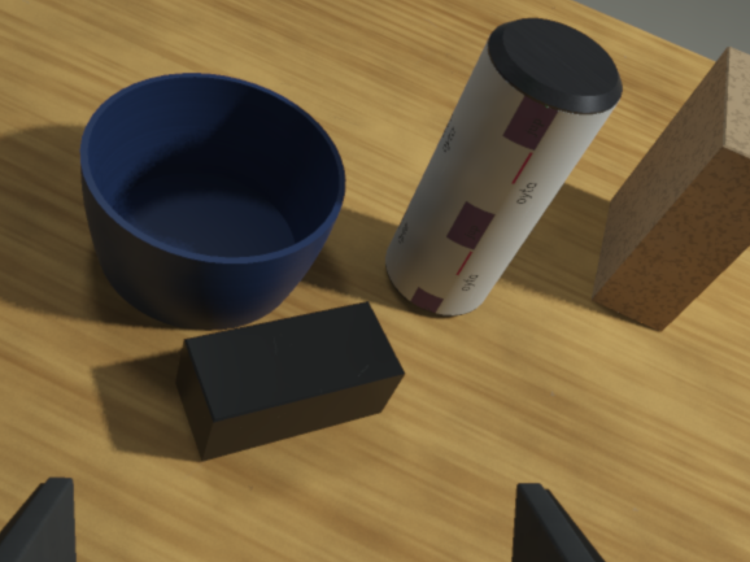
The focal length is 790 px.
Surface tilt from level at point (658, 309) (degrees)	90
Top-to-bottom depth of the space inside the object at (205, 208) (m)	0.054
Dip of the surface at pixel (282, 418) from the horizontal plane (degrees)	90
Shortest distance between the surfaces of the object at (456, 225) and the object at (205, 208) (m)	0.034
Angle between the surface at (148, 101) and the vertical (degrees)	3
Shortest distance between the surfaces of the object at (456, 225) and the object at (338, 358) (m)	0.039
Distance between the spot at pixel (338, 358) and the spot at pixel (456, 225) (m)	0.076
